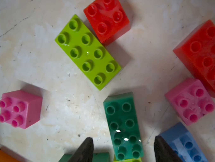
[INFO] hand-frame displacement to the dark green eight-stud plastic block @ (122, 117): 0.0 in left, 0.6 in up and 0.7 in forward
